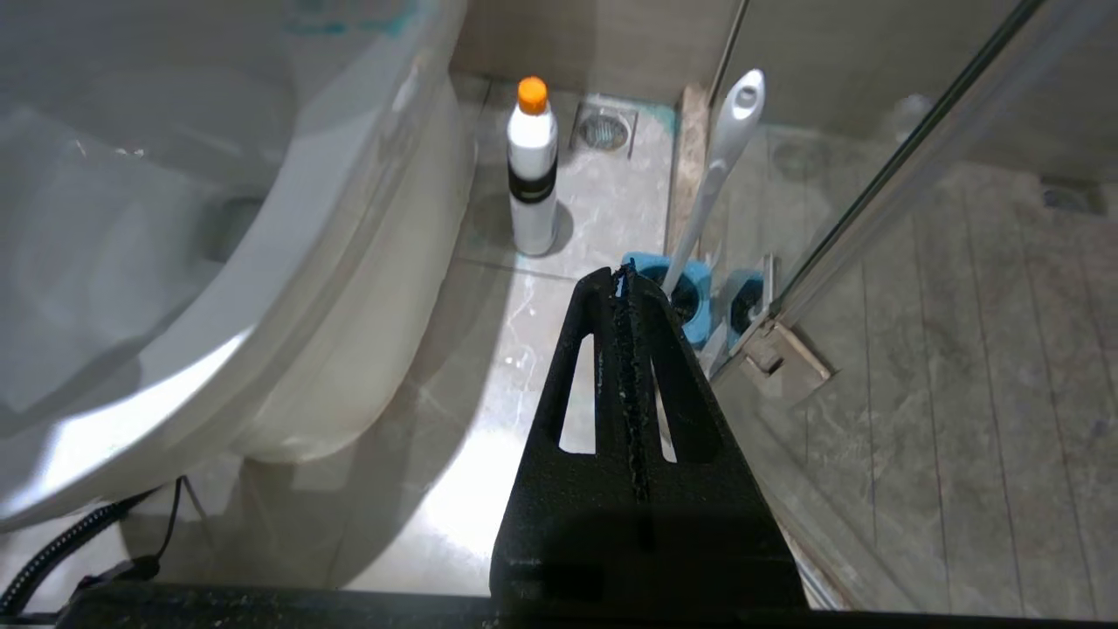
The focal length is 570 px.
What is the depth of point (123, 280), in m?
0.513
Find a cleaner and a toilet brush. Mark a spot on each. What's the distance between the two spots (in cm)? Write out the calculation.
Cleaner: pixel (534, 167), depth ≈ 65.5 cm
Toilet brush: pixel (721, 167), depth ≈ 42.7 cm
Gap across the image ≈ 16.4 cm
Depth gap = 65.5 - 42.7 = 22.8 cm
Straight-line distance = sqrt(gap across the image^2 + depth gap^2) = sqrt(16.4^2 + 22.8^2) = 28.1 cm
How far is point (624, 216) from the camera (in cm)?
86.4
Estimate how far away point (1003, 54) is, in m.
0.224
